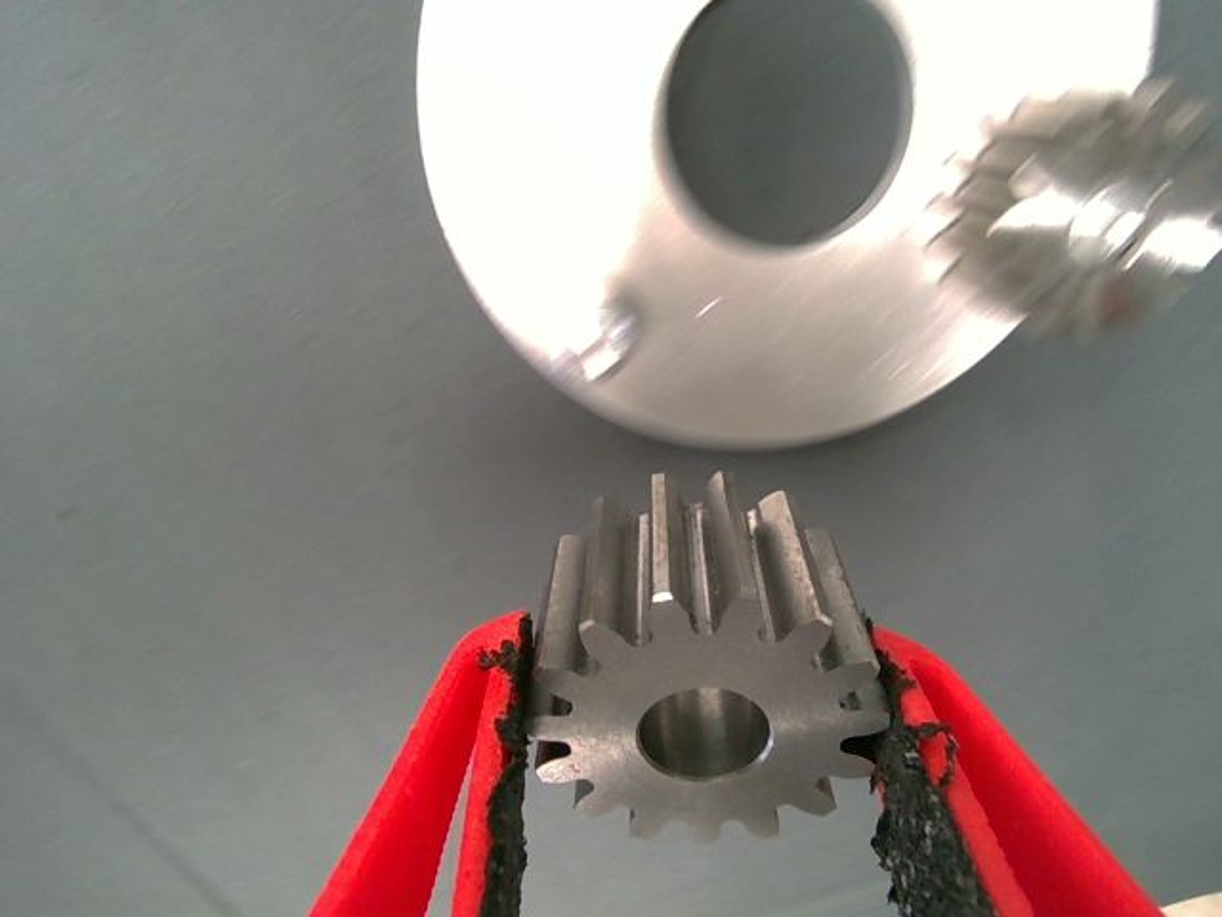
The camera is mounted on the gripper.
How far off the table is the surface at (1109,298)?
Relative to the table, the height of the surface at (1109,298) is 0.037 metres.
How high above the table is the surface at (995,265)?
Measured up from the table, the surface at (995,265) is at 0.021 metres.
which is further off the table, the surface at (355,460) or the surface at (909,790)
Of the surface at (355,460) and the surface at (909,790), the surface at (909,790) is higher.
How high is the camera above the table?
The lens's height over the table is 0.161 metres.
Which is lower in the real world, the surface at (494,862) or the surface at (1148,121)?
The one that's lower is the surface at (1148,121).
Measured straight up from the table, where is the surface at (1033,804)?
The surface at (1033,804) is 0.118 metres above the table.
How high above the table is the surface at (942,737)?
Measured up from the table, the surface at (942,737) is at 0.110 metres.
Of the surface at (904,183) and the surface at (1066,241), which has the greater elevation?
The one that's higher is the surface at (1066,241).
